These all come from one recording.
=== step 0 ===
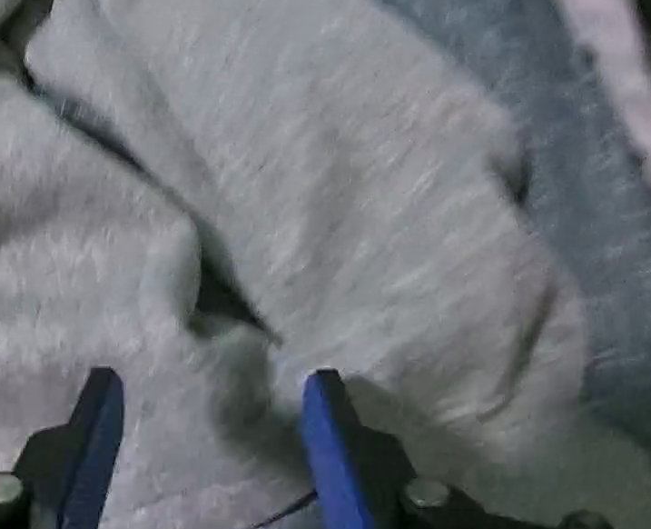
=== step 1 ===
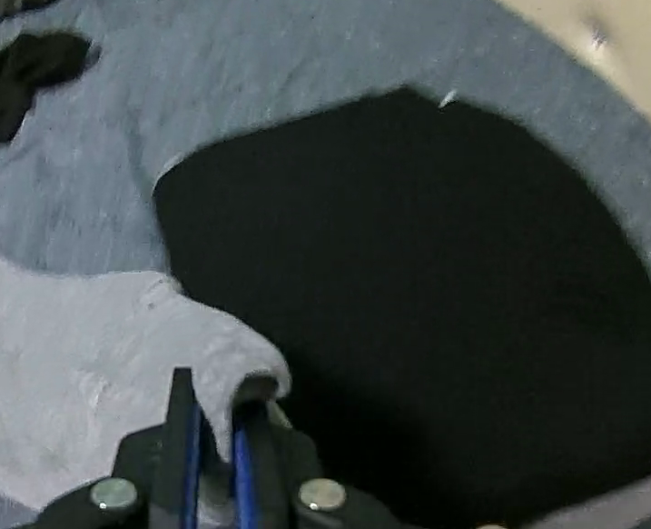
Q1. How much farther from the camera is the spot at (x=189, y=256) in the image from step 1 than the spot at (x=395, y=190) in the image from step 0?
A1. 11.8 centimetres

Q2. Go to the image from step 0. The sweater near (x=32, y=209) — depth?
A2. 22.5 centimetres

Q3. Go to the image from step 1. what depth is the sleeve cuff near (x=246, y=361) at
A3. 11.6 centimetres

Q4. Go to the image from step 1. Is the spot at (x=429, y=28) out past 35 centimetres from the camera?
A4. yes

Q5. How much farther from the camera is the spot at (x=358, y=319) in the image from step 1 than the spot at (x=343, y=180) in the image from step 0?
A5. 4.4 centimetres

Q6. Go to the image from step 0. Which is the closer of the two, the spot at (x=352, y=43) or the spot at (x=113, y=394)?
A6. the spot at (x=113, y=394)

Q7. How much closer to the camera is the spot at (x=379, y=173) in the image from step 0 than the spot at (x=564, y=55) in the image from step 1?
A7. 27.2 centimetres

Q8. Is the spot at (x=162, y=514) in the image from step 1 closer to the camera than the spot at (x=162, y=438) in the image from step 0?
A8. yes

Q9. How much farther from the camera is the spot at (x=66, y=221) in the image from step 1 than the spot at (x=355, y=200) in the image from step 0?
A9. 25.5 centimetres

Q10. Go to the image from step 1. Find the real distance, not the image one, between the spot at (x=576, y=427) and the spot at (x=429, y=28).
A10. 46.0 centimetres

